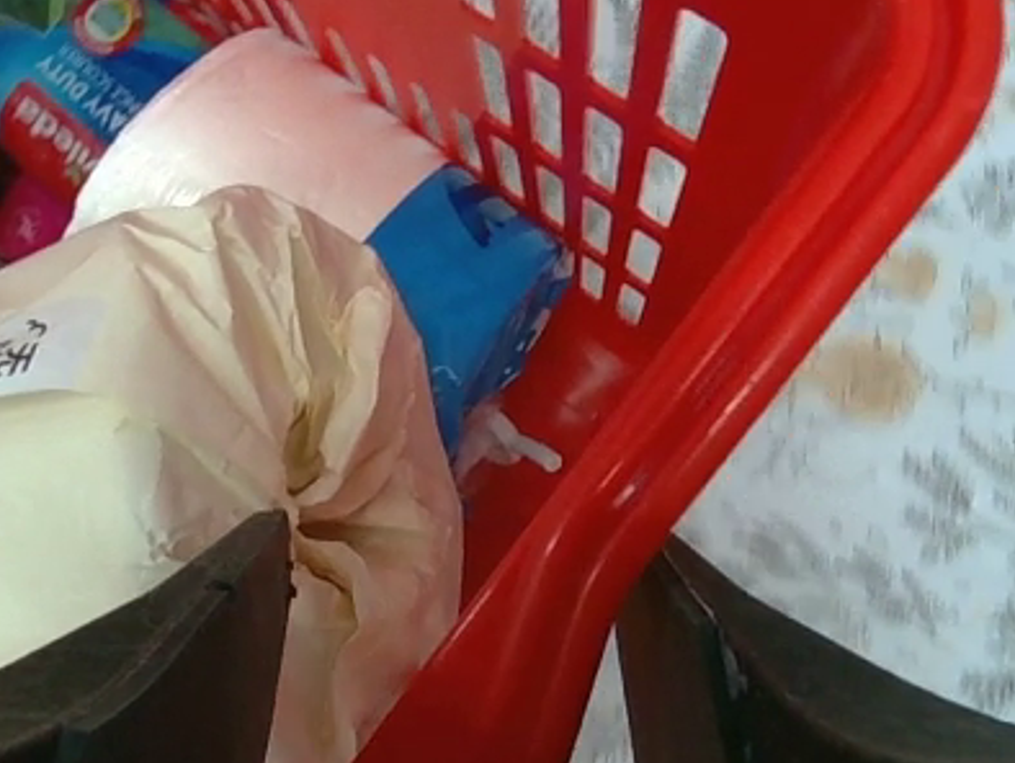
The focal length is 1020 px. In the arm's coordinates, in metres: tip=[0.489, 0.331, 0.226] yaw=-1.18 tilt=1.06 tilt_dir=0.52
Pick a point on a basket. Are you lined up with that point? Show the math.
Basket: pixel (678, 6)
Where the gripper would land if lowered vertically: (594, 560)
Offset right in the picture ≈ 0.036 m
Offset up in the picture ≈ 0.079 m
Picture right, in the arm's axes = (cos(yaw), sin(yaw)) = (cos(-1.18), sin(-1.18)) = (0.381, -0.925)
Picture up, in the arm's axes = (-sin(yaw), cos(yaw)) = (0.925, 0.381)
Move = offset right × picture right + offset up × picture up = 0.036 × (0.381, -0.925) + 0.079 × (0.925, 0.381) = (0.087, -0.003) m
Goal = tip + move = (0.489, 0.331) + (0.087, -0.003) = (0.576, 0.328) m
Length of the move = √(0.087² + (-0.003)²) = 0.087 m
Lined up (within 0.02 m)? 0.087 ≥ 0.02, so no
